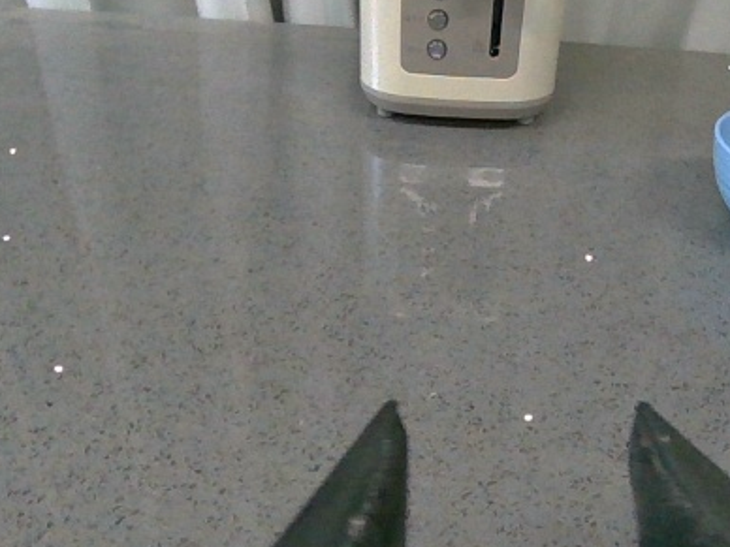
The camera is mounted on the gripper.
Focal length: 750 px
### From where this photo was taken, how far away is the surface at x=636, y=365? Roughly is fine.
0.34 m

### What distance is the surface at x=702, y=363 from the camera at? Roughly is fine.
0.34 m

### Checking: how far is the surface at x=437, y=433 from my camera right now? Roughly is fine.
0.30 m

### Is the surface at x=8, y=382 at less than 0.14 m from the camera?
No

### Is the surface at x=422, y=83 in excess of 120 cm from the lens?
No

